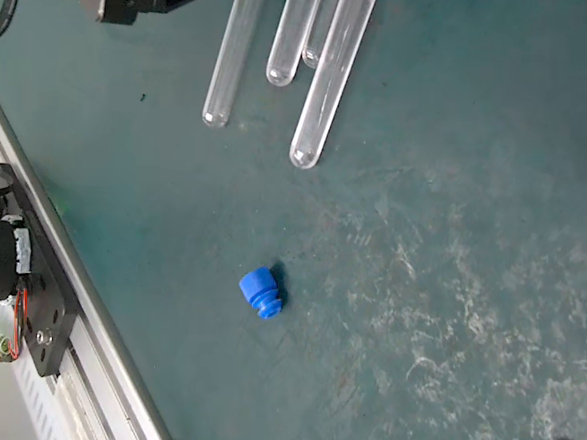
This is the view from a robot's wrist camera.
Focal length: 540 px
the point at (155, 144) or the point at (402, 349) in front: point at (402, 349)
distant one of the point at (57, 175), the point at (9, 133): point at (9, 133)
camera-to-point at (472, 208) distance (centimeters): 19.6
the point at (81, 409) depth estimate (centimeters): 41.3
dist the point at (472, 208) to the point at (155, 144) (centimeters): 22.7
